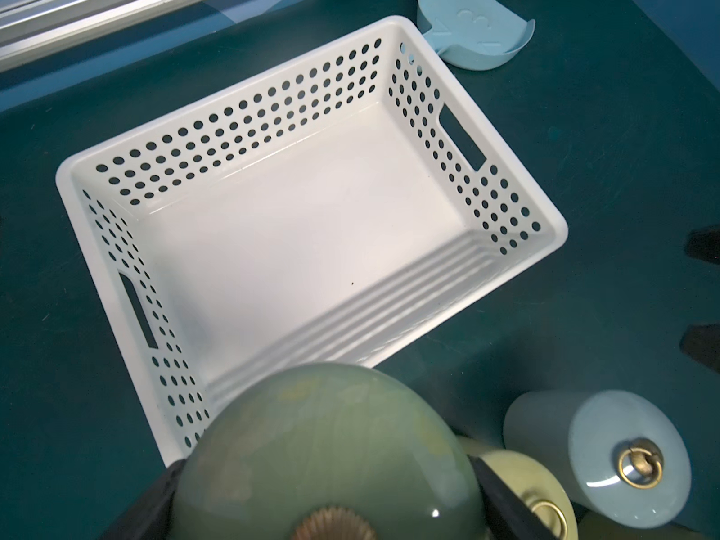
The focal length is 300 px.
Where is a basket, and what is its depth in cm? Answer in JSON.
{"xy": [294, 222], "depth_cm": 31.7}
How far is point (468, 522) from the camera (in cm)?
6.8
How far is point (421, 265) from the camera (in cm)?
31.2
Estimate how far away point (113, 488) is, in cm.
26.0
